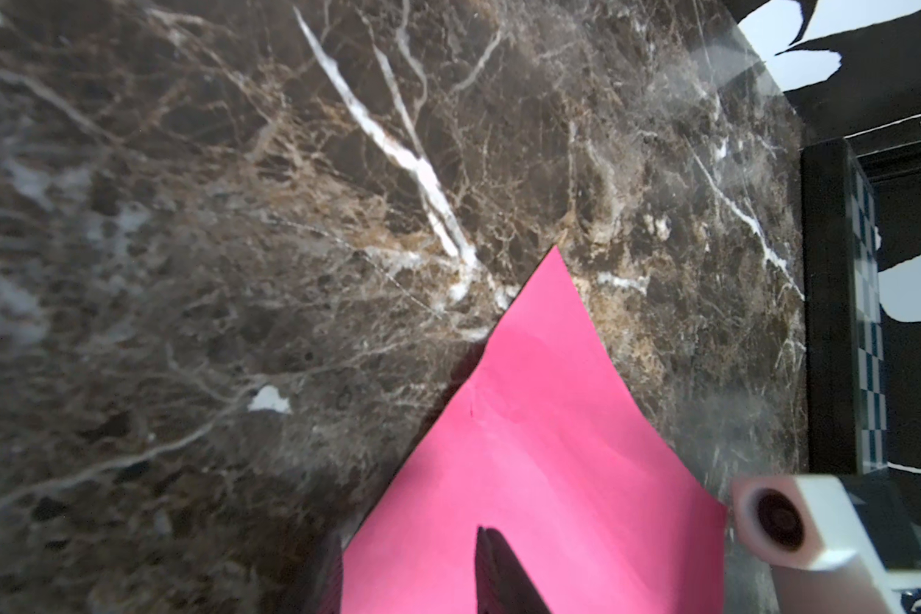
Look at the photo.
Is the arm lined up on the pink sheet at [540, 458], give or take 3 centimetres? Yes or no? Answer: No.
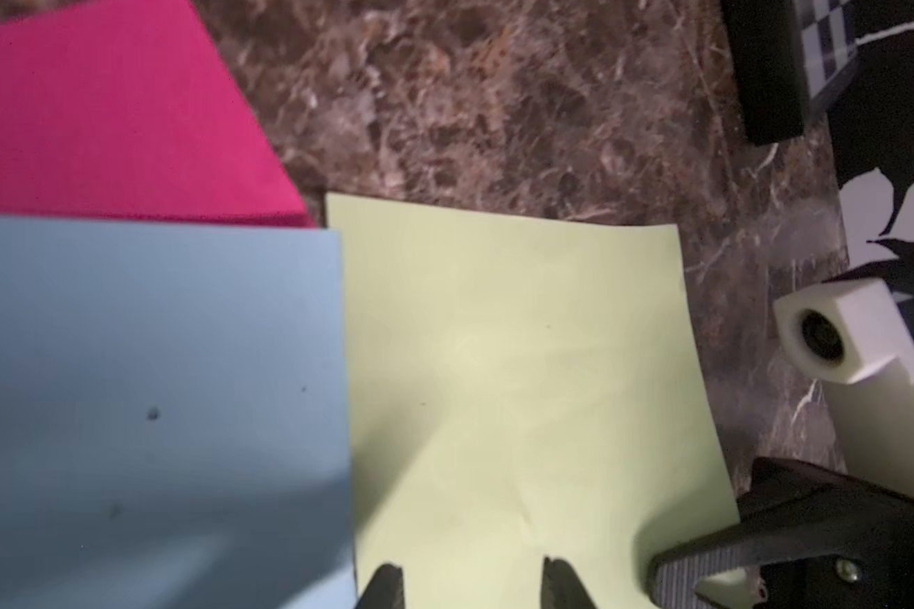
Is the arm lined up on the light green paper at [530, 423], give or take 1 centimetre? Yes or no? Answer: No.
